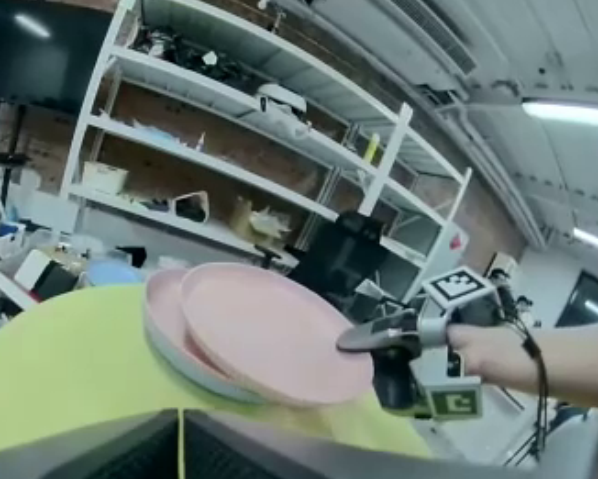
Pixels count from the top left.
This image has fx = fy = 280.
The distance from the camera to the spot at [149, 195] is 198.2 cm.
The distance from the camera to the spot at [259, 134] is 232.1 cm.
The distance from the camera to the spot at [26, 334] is 16.1 cm.
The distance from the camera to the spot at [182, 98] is 188.7 cm.
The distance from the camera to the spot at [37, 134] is 144.7 cm.
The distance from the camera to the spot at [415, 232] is 298.4 cm.
